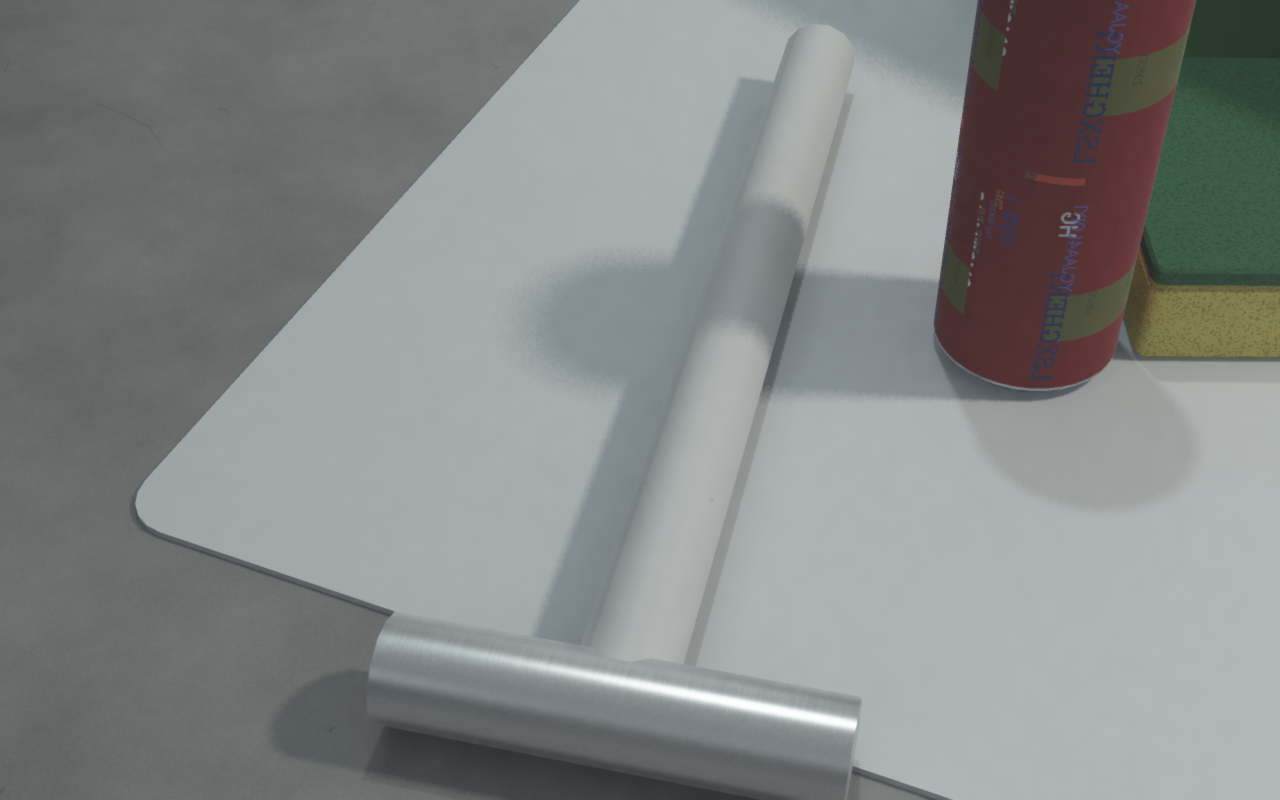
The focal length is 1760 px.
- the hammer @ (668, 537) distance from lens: 426mm.
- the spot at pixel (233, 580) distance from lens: 453mm.
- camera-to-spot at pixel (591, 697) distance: 391mm.
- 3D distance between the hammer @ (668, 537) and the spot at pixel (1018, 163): 133mm.
